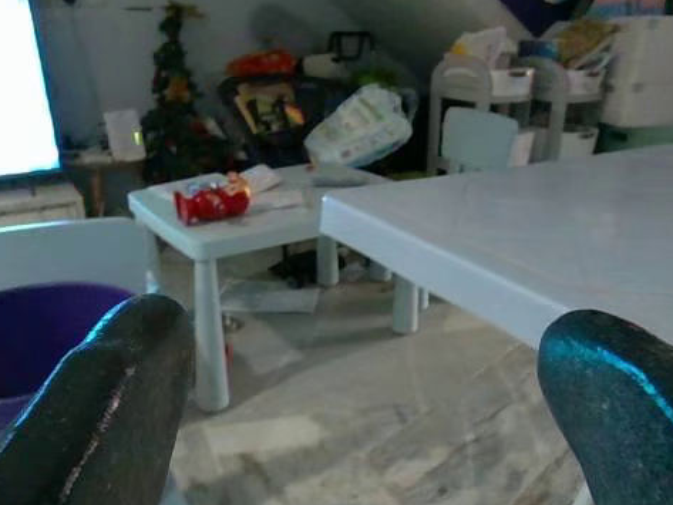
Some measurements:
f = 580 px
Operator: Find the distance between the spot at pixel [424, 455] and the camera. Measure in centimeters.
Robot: about 116.7 centimeters
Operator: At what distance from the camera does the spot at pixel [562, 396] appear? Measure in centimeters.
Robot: about 9.5 centimeters
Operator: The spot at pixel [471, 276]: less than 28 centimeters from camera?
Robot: no
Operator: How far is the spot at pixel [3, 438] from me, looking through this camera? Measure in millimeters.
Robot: about 62 millimeters
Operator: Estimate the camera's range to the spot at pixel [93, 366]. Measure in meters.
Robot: about 0.069 meters
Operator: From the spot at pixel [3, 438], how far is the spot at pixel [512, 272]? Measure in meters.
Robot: about 0.389 meters
